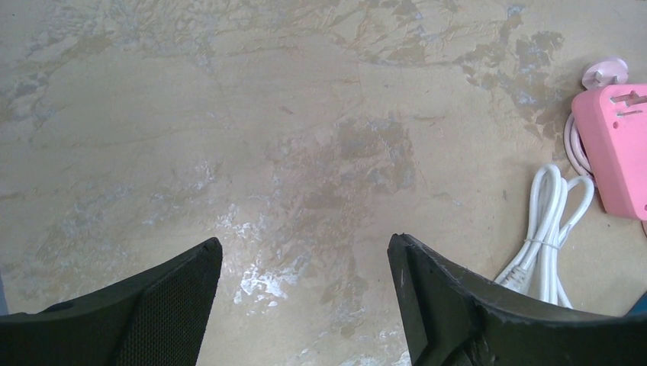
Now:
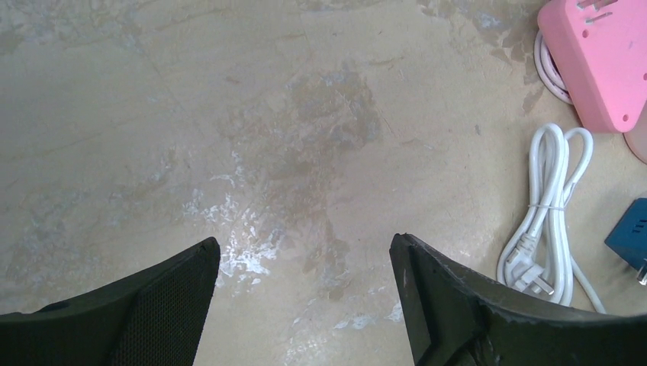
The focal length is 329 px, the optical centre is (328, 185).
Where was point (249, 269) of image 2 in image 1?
[268, 290]
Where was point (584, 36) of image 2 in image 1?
[614, 127]
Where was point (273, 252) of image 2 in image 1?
[294, 277]
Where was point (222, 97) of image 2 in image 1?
[275, 123]
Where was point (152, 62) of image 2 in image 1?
[218, 82]
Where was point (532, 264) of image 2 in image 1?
hidden
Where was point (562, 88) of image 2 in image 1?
[588, 169]
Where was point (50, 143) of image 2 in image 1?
[110, 138]
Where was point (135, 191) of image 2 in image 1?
[176, 196]
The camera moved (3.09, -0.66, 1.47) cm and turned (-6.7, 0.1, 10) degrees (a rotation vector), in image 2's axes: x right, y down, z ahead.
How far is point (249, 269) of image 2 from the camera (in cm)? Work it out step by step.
Match in image 1: (268, 290)
Lens distortion: small
Without the rotation = (268, 290) rotated by (6.7, -0.1, -10) degrees = (285, 258)
Shift in x = 285 - 249 = 36 px
Pixels from centre = 285 - 328 = -43 px
Depth = (focal length * move right - pixels from centre * move ahead) / shift = (329 * 3.09 - (-43) * 1.47) / 36 = (1016.61 - (-63.21)) / 36 = 1079.82 / 36 = 30.0 cm
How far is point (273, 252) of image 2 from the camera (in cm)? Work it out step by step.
Match in image 1: (294, 277)
Lens distortion: small
Without the rotation = (294, 277) rotated by (6.7, -0.1, -10) degrees = (307, 241)
Shift in x = 307 - 273 = 34 px
Pixels from centre = 307 - 328 = -21 px
Depth = (focal length * move right - pixels from centre * move ahead) / shift = (329 * 3.09 - (-21) * 1.47) / 34 = (1016.61 - (-30.87)) / 34 = 1047.48 / 34 = 30.8 cm
